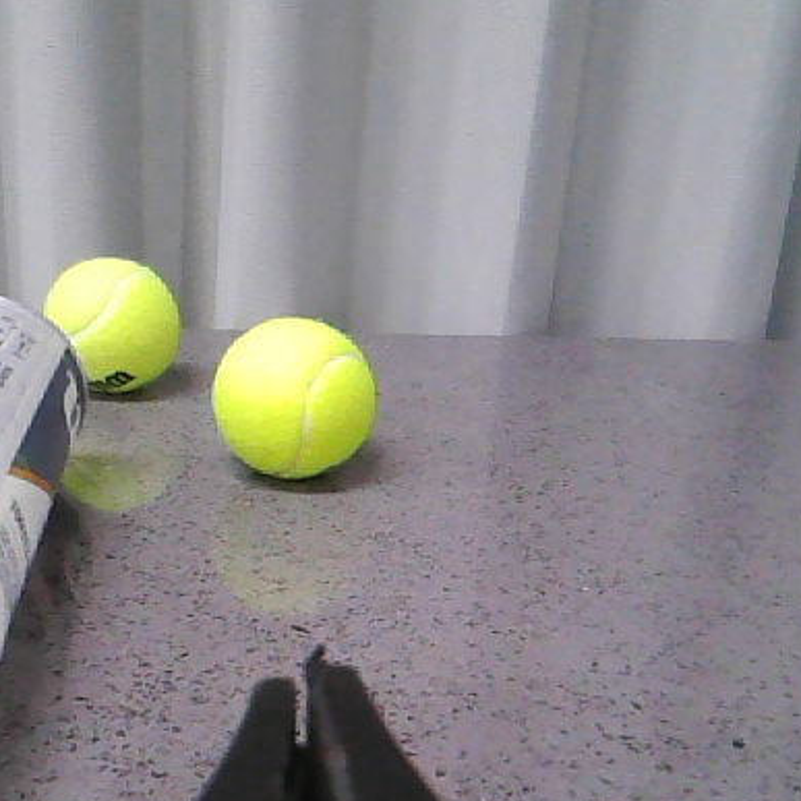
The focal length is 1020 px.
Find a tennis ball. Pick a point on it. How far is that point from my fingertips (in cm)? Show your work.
Where the fingertips would meet: pixel (315, 750), depth ≈ 11.7 cm
Tennis ball: pixel (292, 386), depth ≈ 39.7 cm
Forward = object depth - fingertip depth = 39.7 - 11.7 = 28.0 cm
Right of the fingertips ≈ -0.2 cm
Down from the fingertips ≈ -6.5 cm
Straight-line distance = √(forward² + right² + down²) = √(28.0² + (-0.2)² + (-6.5)²) = 28.7 cm
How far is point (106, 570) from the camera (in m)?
0.350
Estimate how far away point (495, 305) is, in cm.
65.4
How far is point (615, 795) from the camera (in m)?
0.257
